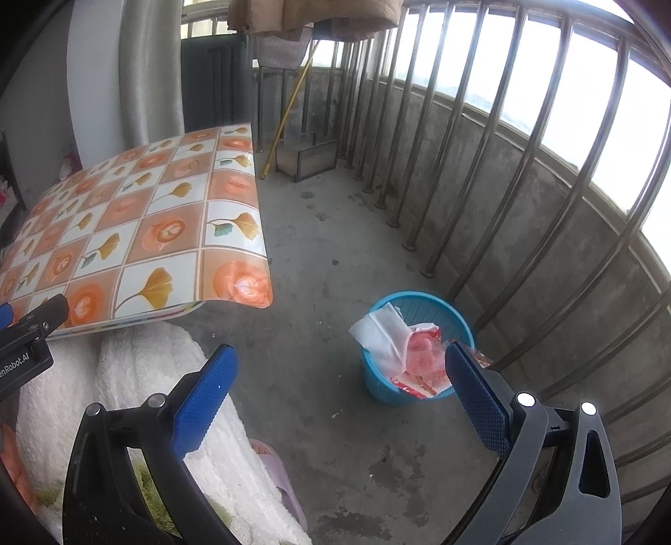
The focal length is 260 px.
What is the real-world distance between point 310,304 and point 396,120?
765 mm

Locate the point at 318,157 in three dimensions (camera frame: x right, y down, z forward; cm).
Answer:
(-13.1, -61.5, 122.3)

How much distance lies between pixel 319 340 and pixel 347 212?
611 millimetres

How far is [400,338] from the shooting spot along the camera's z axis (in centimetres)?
46.7

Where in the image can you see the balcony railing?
(518,175)

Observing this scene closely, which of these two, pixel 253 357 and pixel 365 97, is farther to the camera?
pixel 365 97

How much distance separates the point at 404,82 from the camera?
80.3cm

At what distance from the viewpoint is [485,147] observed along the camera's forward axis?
530mm

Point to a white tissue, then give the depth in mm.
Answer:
(381, 335), 477 mm

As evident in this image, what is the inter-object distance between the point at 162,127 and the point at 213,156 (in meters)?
0.636

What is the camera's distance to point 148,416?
0.175 ft

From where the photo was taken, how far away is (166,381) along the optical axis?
19.4cm

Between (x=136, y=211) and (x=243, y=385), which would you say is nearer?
(x=136, y=211)

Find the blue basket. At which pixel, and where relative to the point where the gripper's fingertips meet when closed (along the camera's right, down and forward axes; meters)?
(424, 310), offset (0.185, 0.042, 0.445)

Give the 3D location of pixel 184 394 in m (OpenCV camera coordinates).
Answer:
(-0.053, 0.039, 0.067)

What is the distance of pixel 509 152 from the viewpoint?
0.572 m

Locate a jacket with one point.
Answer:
[310,13]

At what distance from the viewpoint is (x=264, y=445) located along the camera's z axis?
45.2 centimetres

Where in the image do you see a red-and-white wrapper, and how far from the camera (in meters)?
(424, 356), 0.455 meters

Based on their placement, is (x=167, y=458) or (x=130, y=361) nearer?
(x=167, y=458)

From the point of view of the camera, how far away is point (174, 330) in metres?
0.257

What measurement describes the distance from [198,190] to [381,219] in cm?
87.4

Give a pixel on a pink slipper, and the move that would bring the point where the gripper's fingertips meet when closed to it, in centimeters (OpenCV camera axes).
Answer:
(276, 473), offset (-13.7, 36.1, 26.4)
